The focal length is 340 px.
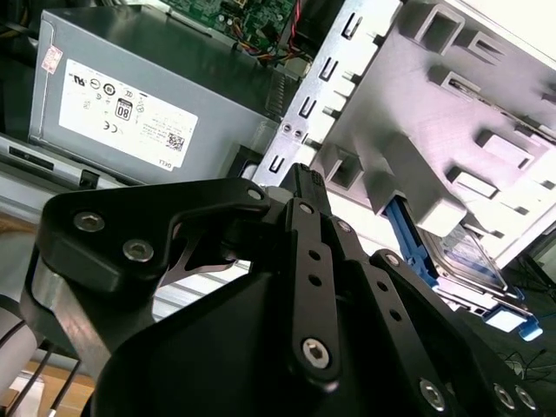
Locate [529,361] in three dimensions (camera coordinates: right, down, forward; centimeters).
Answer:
(135.1, 83.2, 182.2)

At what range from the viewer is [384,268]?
4.54 inches

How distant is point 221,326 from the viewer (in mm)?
68

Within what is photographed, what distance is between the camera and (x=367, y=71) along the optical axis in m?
0.33

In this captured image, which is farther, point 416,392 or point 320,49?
point 320,49

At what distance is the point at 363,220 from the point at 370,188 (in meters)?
0.05

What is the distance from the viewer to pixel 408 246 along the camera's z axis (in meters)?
0.31

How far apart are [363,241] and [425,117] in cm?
17.1

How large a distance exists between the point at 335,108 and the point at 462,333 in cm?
29.4

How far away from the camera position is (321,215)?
0.13 m

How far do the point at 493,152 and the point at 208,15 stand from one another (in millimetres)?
313

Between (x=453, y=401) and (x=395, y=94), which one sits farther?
(x=395, y=94)

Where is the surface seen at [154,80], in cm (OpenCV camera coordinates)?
(-7.0, -7.1, 19.3)

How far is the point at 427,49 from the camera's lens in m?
0.30

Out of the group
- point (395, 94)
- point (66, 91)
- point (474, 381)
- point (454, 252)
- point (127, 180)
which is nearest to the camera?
point (474, 381)

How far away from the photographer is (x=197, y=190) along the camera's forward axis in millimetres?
105

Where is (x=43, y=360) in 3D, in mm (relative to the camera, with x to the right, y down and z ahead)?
(-332, 219, 481)

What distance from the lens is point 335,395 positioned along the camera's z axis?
6.4cm

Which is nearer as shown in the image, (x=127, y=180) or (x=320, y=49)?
(x=320, y=49)

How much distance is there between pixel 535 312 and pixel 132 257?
2.04 meters

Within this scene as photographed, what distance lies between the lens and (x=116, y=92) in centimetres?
19.7

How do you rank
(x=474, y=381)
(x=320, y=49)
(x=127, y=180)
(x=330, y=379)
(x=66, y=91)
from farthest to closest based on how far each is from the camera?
(x=127, y=180) → (x=66, y=91) → (x=320, y=49) → (x=474, y=381) → (x=330, y=379)

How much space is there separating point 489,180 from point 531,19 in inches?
6.26
